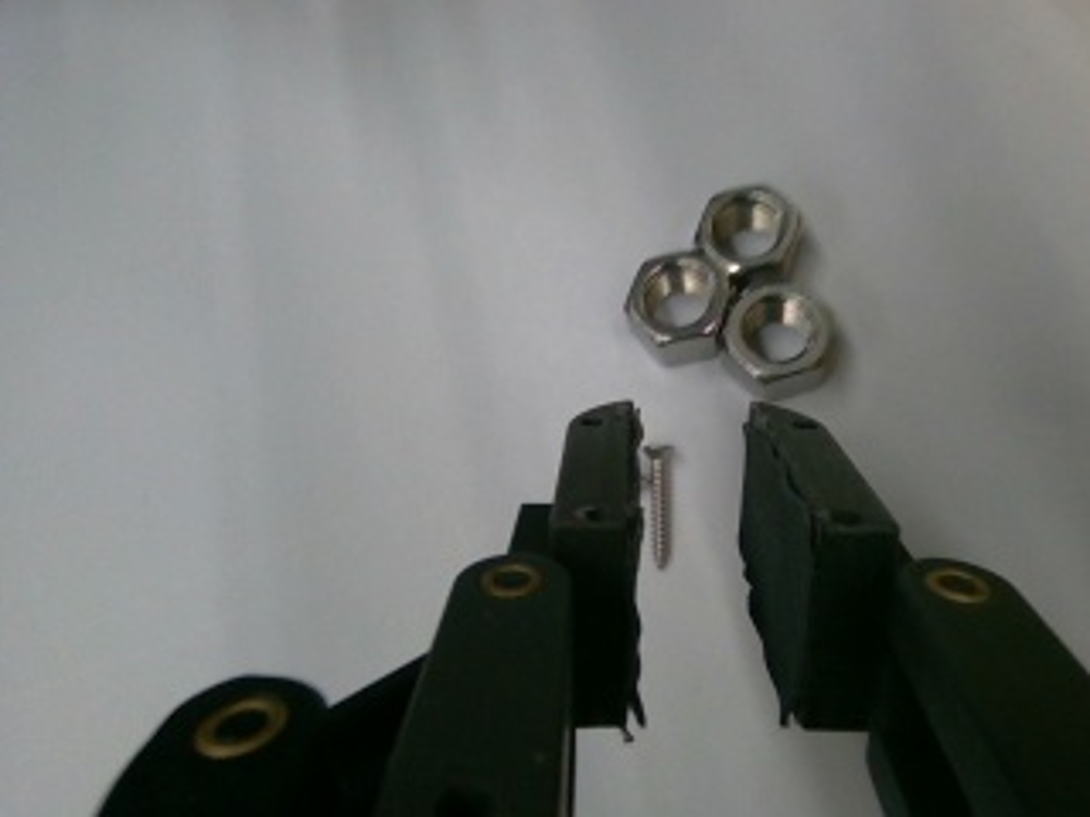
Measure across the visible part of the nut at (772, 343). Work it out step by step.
Real span ~ 2.0 cm
Endpoints: (723, 343), (829, 343)
Span in the image = 829 - 723 = 106 px
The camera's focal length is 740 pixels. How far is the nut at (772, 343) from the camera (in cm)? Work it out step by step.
Distance = focal length * real span / span in the image = 740 * 2.0 / 106 = 14.0 cm
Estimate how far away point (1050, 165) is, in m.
0.16
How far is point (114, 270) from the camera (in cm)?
19.2
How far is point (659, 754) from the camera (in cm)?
13.5
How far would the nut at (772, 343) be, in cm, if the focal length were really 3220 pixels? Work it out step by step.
Distance = focal length * real span / span in the image = 3220 * 2.0 / 106 = 60.8 cm
